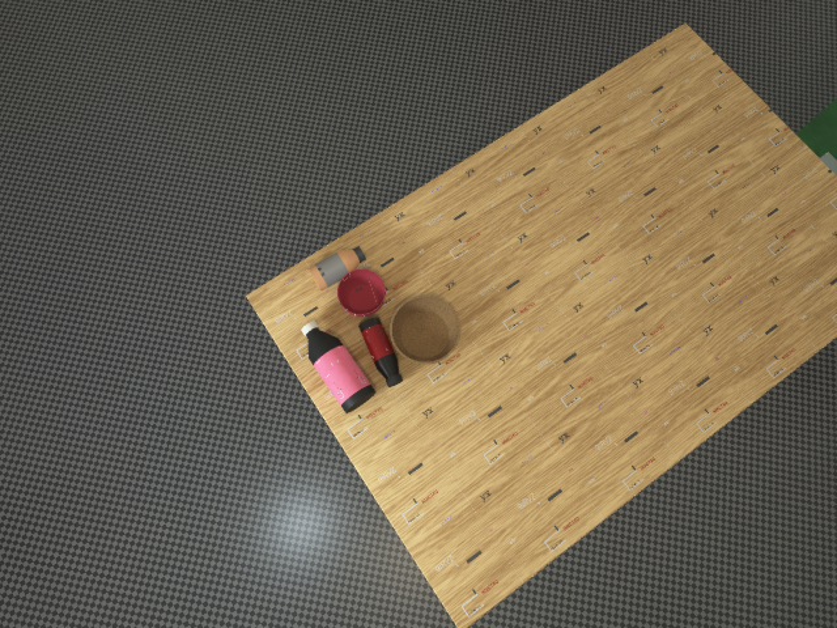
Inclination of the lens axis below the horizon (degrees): 74
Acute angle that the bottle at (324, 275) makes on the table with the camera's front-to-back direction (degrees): 56
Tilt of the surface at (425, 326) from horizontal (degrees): 0
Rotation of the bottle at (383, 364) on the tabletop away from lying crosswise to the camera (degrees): 66
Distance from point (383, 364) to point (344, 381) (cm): 7.9
